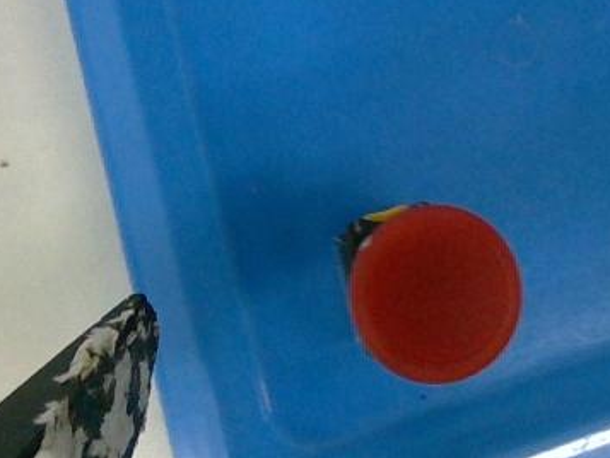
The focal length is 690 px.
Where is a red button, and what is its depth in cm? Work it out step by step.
Location: (433, 291)
Edge pixels: (420, 204), (449, 383)
Size in pixels = √((449 − 420)² + (383 − 204)²) = 181 px
Actual size ≈ 3.9 cm
Depth = focal length × actual size ÷ size in pixels = 690 × 3.9 ÷ 181 = 14.9 cm
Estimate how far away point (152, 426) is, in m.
0.208
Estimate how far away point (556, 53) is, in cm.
24.2
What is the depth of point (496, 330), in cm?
15.0
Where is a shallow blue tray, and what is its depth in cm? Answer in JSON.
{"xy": [151, 248], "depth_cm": 18.7}
